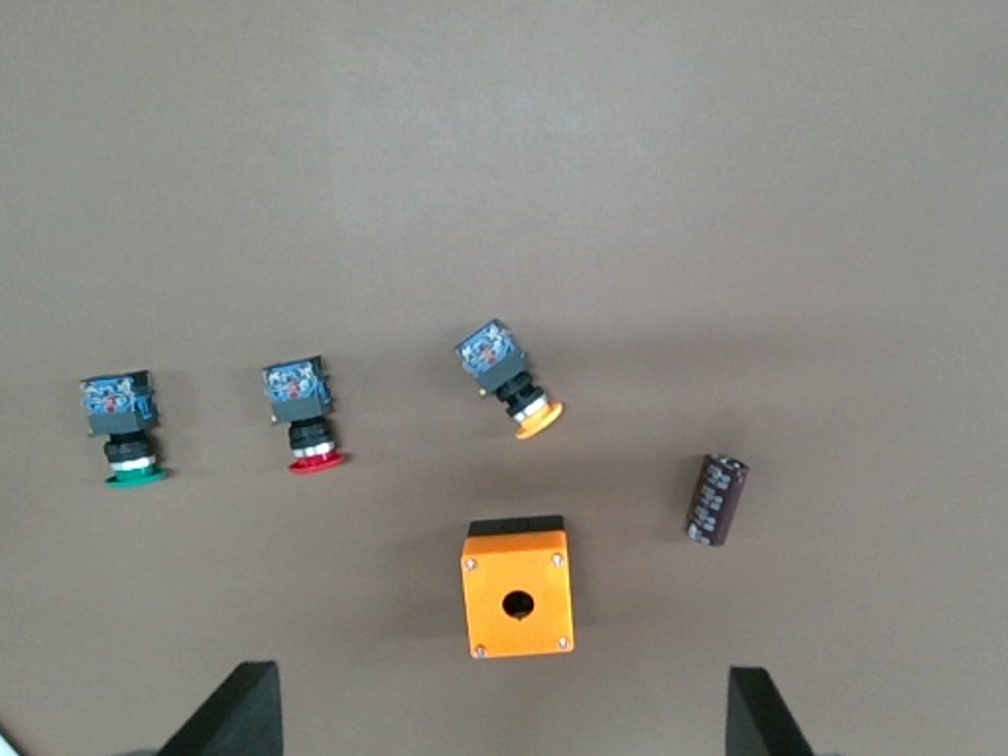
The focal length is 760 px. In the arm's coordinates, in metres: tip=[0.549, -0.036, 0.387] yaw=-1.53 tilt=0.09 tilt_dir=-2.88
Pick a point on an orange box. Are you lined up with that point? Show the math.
Orange box: pixel (514, 562)
Spot straight below the gripper: (529, 383)
Error right in the picture: about -0.012 m
Error up in the picture: about -0.115 m
Picture right, in the arm's axes = (cos(yaw), sin(yaw)) = (cos(-1.53), sin(-1.53)) = (0.041, -0.999)
Picture up, in the arm's axes = (-sin(yaw), cos(yaw)) = (0.999, 0.041)
Move = error right * picture right + error up * picture up = -0.012 * (0.041, -0.999) + (-0.115) * (0.999, 0.041) = (-0.115, 0.007) m
Target = tip + move = (0.549, -0.036) + (-0.115, 0.007) = (0.434, -0.029) m
Distance to move = sqrt((-0.115)^2 + 0.007^2) = 0.115 m
Lined up (within 0.02 m)? 0.115 >= 0.02, so no
